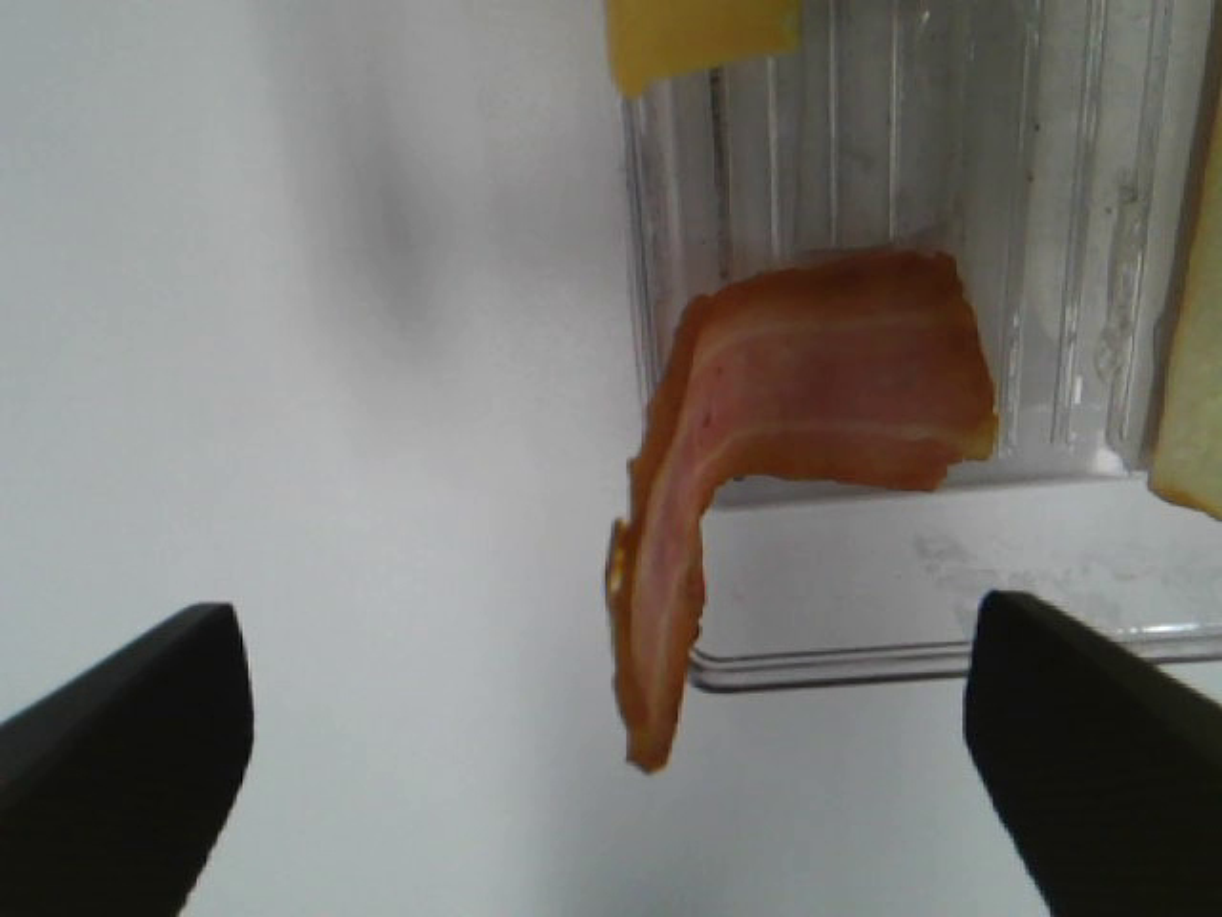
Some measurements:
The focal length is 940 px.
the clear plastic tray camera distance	17.5cm
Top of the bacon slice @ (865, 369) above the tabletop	9.2cm
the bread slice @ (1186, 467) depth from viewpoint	18.4cm
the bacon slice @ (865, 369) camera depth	18.7cm
